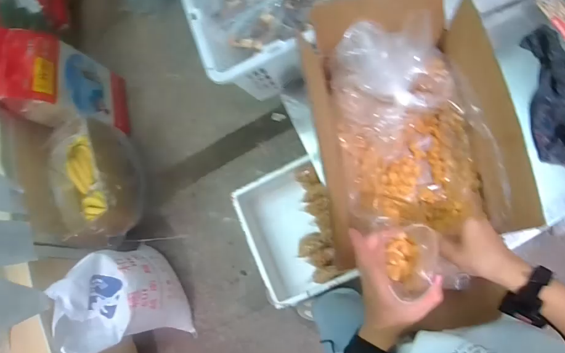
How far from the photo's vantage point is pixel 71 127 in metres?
1.35

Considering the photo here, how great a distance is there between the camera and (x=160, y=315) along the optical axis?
1314mm

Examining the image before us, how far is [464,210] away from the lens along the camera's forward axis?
53.9 centimetres

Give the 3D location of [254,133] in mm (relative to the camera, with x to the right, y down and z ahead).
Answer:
(-115, -174, 1554)

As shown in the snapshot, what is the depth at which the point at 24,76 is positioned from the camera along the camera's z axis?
1.18m

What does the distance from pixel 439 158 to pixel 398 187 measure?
0.09 m

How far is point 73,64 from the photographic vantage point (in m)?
1.45

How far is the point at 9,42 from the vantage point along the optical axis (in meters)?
1.15

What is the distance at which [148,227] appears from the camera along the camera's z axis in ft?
5.33

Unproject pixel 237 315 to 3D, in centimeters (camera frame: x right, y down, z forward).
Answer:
(-18.0, 56.2, 146.1)

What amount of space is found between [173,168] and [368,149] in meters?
1.16

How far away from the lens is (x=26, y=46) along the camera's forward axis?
119.7 centimetres

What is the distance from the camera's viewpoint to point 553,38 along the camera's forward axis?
56.4 cm

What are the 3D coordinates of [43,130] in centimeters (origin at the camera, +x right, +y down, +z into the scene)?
(-93.6, -19.0, 127.3)
